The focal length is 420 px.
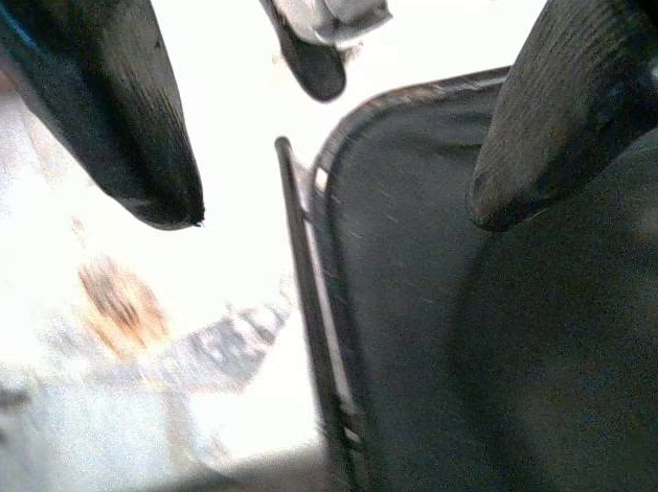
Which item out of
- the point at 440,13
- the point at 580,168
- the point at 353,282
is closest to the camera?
the point at 580,168

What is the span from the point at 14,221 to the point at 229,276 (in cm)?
32.8

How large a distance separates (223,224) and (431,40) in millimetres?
394

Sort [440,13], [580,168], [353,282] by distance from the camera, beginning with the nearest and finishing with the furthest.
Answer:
[580,168] < [353,282] < [440,13]

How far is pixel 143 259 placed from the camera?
61.2 cm

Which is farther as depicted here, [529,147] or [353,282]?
[353,282]

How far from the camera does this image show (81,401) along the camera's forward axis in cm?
63.9

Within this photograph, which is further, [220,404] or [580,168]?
[220,404]

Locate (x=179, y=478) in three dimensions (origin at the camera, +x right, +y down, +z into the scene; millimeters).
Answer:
(-218, 340, 595)

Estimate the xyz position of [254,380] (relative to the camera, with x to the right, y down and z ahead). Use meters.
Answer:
(-0.115, 0.209, 0.640)

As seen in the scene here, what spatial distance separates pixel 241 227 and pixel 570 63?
1.890ft

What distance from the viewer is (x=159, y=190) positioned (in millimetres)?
74

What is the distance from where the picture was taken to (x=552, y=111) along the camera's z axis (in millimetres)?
67

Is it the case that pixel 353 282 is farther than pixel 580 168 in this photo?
Yes

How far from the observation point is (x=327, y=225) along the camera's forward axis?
22.2 cm

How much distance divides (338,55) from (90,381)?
0.61m

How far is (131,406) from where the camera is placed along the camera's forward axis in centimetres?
63.6

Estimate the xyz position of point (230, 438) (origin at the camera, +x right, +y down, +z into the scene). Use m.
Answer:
(-0.153, 0.300, 0.640)

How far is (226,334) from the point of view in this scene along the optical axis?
0.62 meters

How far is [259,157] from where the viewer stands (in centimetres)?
60.1

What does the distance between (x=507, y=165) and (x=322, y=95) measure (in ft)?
1.80

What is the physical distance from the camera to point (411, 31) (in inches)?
22.79

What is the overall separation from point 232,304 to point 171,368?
0.14m
